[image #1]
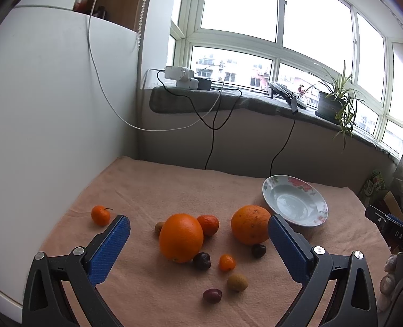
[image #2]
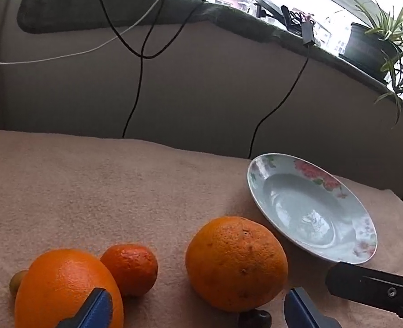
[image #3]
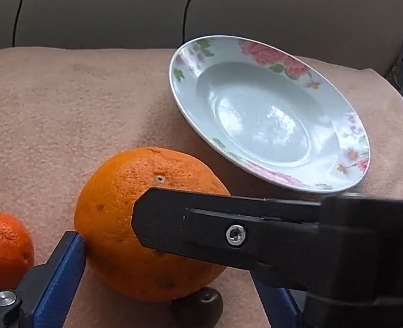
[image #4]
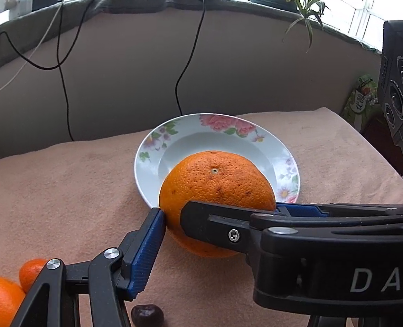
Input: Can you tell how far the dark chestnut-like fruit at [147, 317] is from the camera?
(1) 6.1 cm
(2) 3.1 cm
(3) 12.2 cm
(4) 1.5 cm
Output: 3
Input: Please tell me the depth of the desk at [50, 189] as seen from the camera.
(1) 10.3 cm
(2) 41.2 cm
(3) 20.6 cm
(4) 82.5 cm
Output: 3
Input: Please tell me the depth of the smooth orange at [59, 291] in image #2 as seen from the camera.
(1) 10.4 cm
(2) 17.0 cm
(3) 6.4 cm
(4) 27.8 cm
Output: 1
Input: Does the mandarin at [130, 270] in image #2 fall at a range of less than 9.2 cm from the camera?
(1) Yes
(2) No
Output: 2
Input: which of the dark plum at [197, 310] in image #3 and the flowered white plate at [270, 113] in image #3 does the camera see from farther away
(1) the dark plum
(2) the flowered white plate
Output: 2
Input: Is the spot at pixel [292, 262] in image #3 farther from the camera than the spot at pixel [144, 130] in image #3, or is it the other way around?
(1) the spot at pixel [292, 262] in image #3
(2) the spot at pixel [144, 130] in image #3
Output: 2
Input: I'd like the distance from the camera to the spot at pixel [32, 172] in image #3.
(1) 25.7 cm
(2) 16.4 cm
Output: 2
